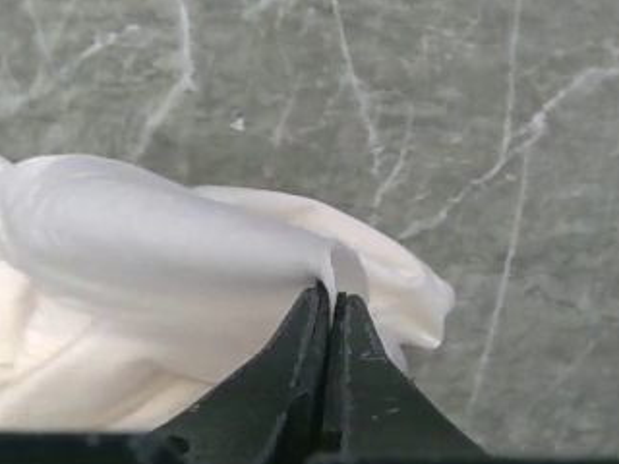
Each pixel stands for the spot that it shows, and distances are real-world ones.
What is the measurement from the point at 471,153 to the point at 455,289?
0.329 ft

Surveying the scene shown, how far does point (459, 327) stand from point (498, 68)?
0.659 feet

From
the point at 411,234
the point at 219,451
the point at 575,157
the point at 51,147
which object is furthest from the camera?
the point at 575,157

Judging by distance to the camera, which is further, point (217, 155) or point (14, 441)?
point (217, 155)

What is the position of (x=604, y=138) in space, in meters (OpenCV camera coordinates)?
(0.234, -0.074, 0.582)

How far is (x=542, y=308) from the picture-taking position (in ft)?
1.737

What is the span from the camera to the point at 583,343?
0.534 meters

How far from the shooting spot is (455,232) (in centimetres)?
51.9

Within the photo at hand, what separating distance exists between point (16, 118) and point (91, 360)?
161 millimetres

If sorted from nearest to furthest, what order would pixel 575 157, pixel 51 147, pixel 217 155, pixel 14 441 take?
pixel 14 441 < pixel 51 147 < pixel 217 155 < pixel 575 157

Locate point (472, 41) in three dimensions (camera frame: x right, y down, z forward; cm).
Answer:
(12.3, -14.3, 56.0)

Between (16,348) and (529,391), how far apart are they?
32.8 cm

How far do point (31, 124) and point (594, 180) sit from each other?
1.311ft

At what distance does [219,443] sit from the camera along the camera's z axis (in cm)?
7.7

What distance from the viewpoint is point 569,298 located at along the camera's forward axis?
1.767 ft

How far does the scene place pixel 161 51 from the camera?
1.571 feet

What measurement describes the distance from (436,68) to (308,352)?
464mm

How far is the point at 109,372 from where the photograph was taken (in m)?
0.365

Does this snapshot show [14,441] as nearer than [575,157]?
Yes

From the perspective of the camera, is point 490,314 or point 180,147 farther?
point 490,314

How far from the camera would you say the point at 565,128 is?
22.47 inches

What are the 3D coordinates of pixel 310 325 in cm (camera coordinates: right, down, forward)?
(0.0, 1.5, 12.1)

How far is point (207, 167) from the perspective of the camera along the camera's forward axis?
0.471 m
